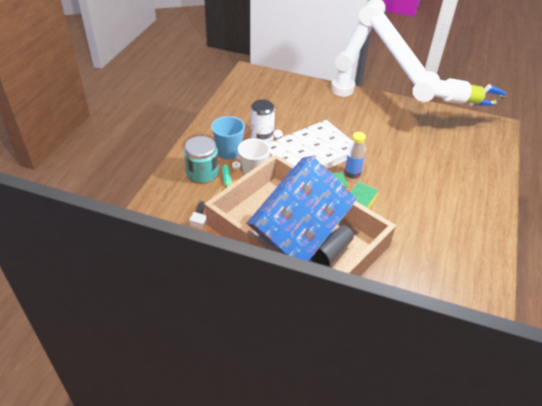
For the block at pixel 198,220 and the book at pixel 315,143, whose distance to the camera is larger?
(A) the block (B) the book
(B) the book
From this vantage point, how far off is the box at pixel 302,209?
(A) 1.17m (B) 5.06m (C) 2.44m (D) 10.51m
(A) 1.17m
Is the can at pixel 262,120 at a shallower depth than point 360,259?
(A) No (B) Yes
(A) No
